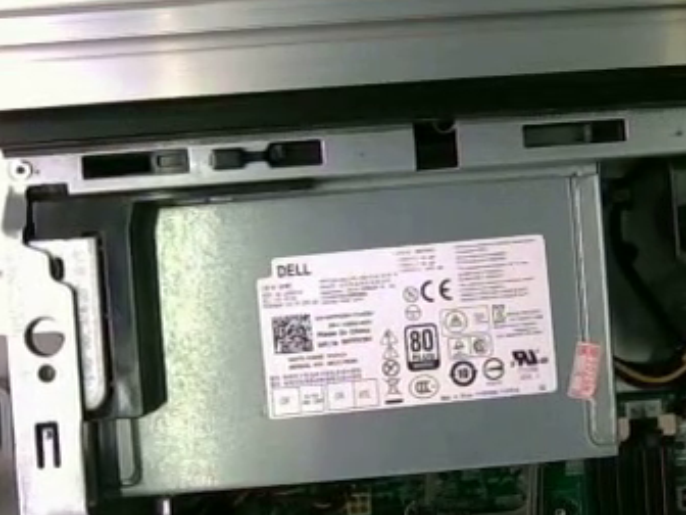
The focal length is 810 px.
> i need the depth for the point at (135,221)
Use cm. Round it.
21 cm
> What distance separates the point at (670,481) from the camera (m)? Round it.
0.34 m
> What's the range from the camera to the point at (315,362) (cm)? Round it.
22 cm
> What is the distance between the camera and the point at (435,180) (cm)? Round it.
21 cm
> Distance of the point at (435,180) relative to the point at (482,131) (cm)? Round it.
2 cm
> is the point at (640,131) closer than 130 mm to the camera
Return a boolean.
false
